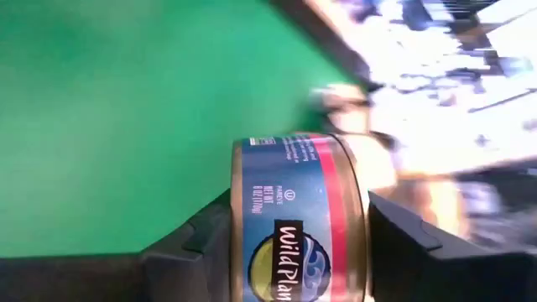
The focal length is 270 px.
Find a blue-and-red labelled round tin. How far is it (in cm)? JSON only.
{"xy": [300, 236], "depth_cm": 7.9}
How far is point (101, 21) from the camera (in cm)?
24.1
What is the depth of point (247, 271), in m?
0.08
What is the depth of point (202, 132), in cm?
27.6
